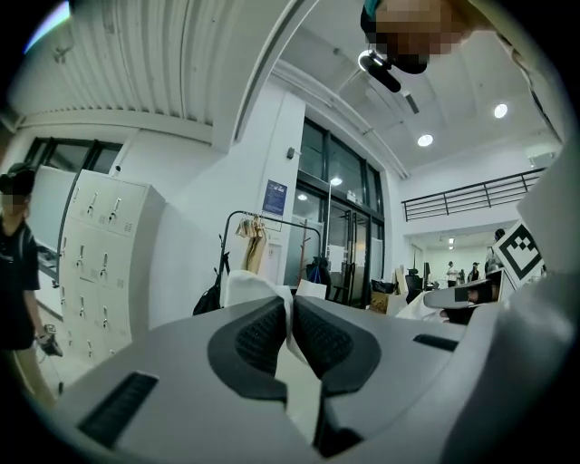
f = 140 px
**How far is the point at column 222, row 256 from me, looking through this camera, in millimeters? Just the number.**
1089

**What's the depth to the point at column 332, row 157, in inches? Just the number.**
126.5

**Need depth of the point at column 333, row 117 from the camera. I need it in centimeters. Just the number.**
292.3

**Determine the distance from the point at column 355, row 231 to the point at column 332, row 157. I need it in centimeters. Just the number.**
197.9

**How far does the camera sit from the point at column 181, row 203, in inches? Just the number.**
50.1

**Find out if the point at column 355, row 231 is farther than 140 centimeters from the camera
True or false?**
True

